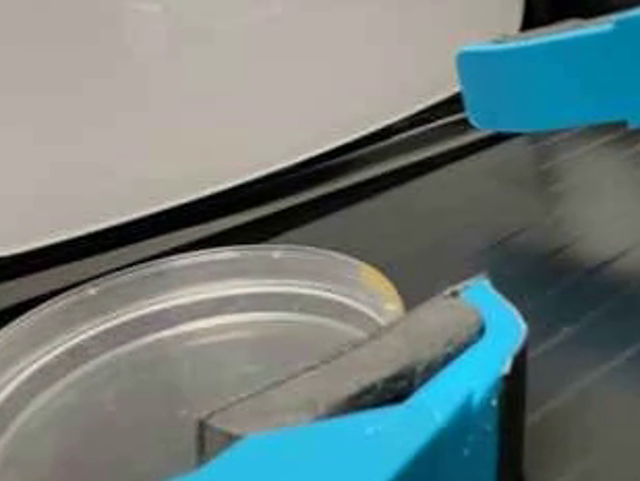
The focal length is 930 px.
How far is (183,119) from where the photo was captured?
0.976 feet

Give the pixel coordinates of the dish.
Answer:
[181,363]

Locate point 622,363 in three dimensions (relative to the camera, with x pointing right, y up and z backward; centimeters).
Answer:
(6.3, -2.6, -19.1)

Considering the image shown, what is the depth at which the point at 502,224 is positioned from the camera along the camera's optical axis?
10.53 inches

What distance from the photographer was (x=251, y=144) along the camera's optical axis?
0.315 m

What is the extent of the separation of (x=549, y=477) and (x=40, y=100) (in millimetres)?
177

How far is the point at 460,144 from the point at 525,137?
0.041 m

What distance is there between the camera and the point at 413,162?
36.0 cm

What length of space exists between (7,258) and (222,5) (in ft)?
0.334

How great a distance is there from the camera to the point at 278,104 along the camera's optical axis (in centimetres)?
31.8

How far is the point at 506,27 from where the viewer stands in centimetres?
38.2

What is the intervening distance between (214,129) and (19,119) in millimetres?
61

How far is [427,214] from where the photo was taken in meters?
0.283

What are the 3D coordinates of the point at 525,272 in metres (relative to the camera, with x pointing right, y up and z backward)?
(0.053, -0.008, -0.237)

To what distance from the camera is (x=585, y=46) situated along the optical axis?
9.57 inches
